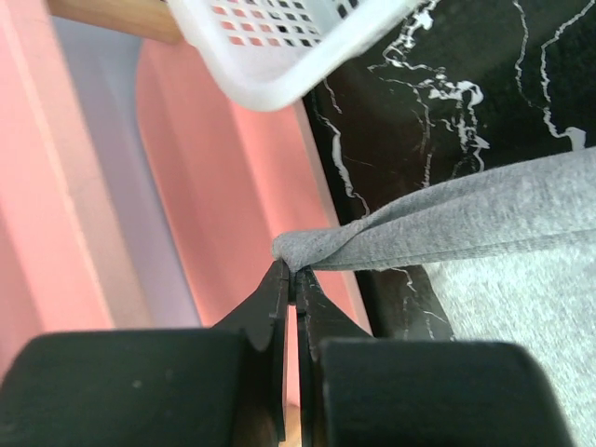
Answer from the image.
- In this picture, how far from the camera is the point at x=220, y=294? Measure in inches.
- Approx. 13.6in.
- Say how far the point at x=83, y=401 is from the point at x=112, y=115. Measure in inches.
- Approx. 14.9in.
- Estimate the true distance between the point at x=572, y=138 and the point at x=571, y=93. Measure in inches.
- Approx. 0.9in.
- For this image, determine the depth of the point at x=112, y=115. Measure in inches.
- Approx. 13.7in.
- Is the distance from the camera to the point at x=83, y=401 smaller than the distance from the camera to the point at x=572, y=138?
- Yes.
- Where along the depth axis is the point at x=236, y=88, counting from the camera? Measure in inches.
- Approx. 7.4in.
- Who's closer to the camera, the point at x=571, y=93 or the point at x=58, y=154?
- The point at x=58, y=154.
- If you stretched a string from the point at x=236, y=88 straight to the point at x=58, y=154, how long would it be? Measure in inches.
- Approx. 3.6in.
